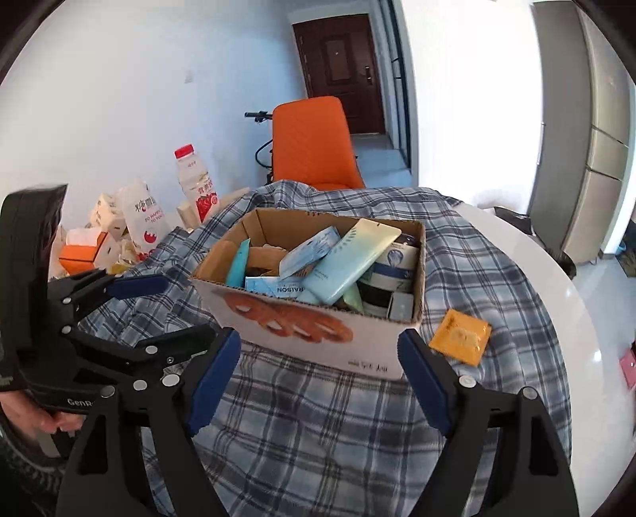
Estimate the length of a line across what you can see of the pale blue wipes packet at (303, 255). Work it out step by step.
Physical size ~ 6.8 cm
Edges: (278, 272), (339, 233)
Apparent size = sqrt((339 - 278)**2 + (272 - 233)**2) = 72 px
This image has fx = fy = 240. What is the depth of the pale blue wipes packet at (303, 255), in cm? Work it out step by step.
Depth = focal length * physical size / apparent size = 240 * 6.8 / 72 = 22.7 cm
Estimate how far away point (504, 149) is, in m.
1.105
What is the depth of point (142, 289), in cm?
16.5
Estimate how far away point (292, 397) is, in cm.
19.7
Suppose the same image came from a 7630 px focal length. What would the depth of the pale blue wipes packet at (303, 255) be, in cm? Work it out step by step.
Depth = focal length * physical size / apparent size = 7630 * 6.8 / 72 = 720.6 cm
